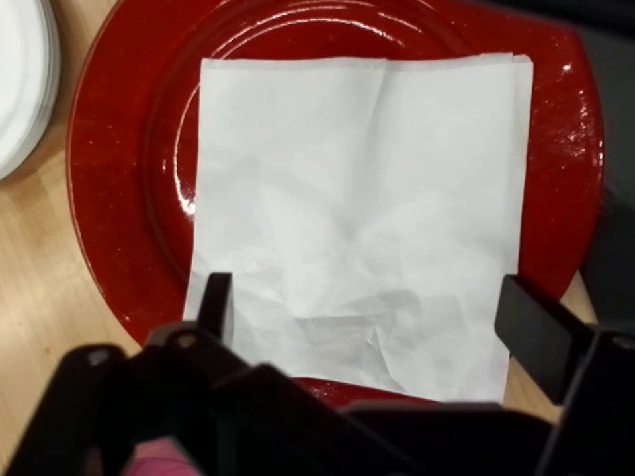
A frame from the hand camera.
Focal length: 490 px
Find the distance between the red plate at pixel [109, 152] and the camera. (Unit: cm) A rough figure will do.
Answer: It's roughly 25 centimetres from the lens.
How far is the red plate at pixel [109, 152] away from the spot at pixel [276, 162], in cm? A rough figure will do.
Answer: Just about 9 centimetres.
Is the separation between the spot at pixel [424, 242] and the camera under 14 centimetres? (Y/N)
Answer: N
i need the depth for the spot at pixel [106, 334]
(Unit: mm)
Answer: It's 282 millimetres away.
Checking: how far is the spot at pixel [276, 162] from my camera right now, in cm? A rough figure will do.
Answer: Estimated at 25 centimetres.
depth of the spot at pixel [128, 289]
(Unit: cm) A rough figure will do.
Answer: Somewhere near 26 centimetres.
